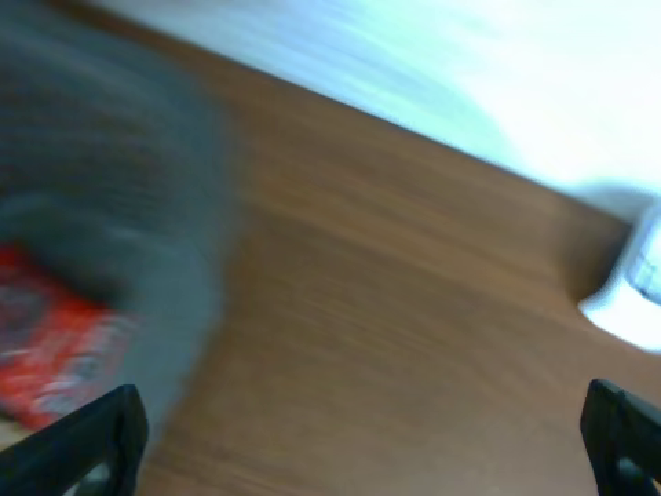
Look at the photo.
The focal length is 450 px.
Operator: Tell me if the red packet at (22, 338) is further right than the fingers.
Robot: no
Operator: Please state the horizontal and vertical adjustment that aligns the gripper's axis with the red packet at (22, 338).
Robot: 28.9 centimetres left and 15.6 centimetres down
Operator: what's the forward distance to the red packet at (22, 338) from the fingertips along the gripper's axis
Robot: 22.7 centimetres
